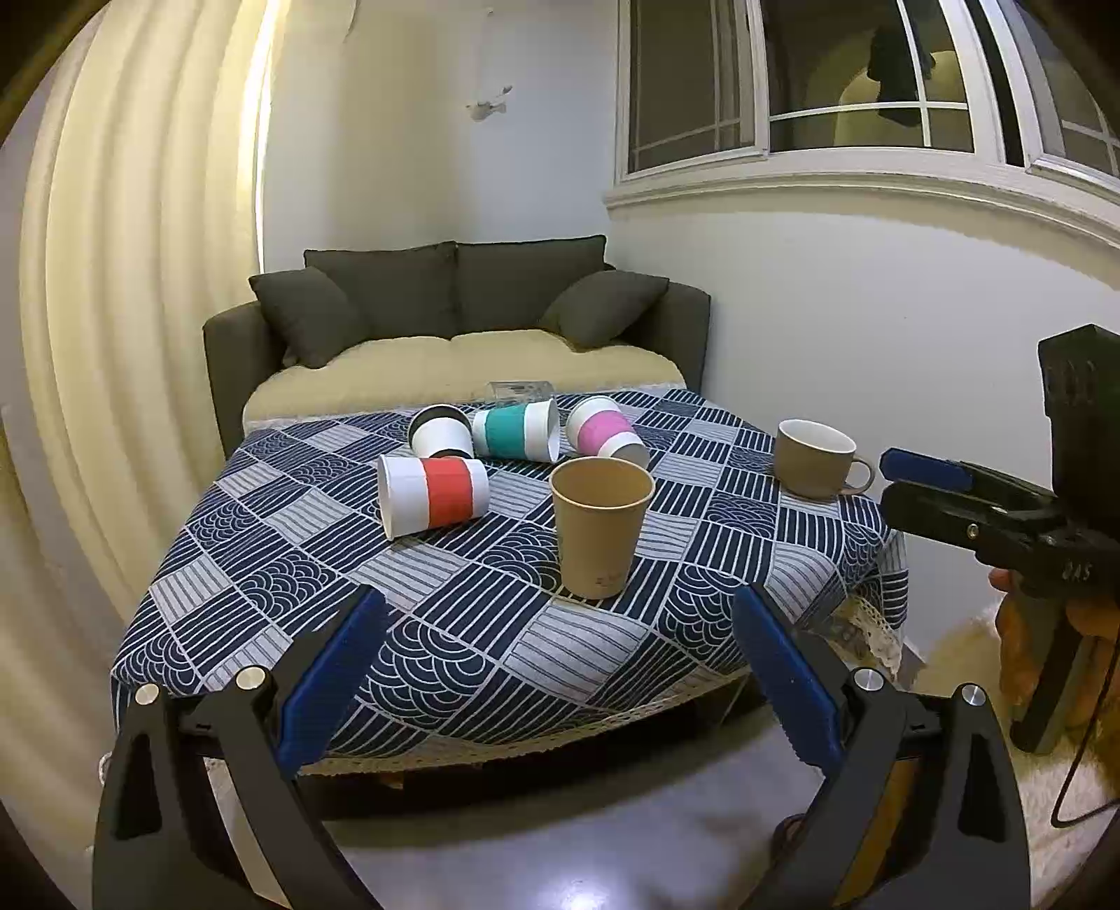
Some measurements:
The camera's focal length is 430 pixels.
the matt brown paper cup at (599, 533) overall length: 10.4 centimetres.
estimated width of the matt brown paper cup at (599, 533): 5.7 centimetres.
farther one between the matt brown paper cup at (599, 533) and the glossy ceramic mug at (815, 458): The glossy ceramic mug.
